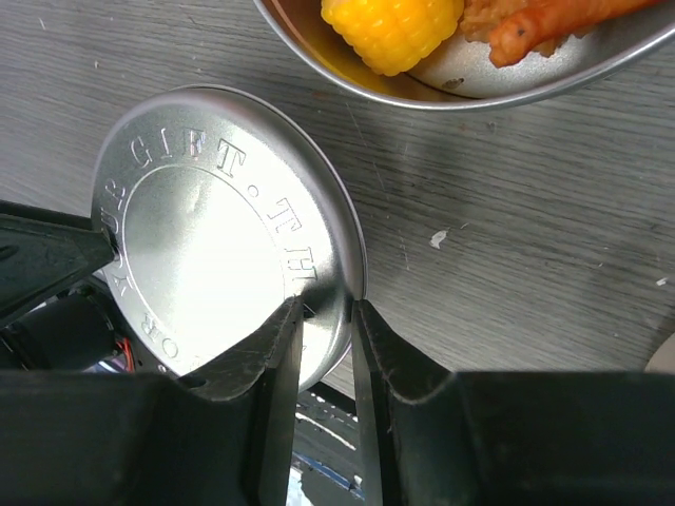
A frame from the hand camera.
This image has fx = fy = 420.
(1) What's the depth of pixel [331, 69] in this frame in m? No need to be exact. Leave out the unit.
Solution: 0.11
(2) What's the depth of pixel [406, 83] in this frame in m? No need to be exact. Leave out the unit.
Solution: 0.15
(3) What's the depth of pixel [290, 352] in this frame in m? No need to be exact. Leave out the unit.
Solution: 0.11
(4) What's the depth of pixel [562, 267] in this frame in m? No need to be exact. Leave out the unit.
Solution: 0.16
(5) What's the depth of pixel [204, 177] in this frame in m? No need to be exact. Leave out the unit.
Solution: 0.15
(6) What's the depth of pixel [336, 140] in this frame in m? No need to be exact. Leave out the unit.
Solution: 0.19
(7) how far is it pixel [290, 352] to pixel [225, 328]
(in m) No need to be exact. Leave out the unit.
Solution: 0.07
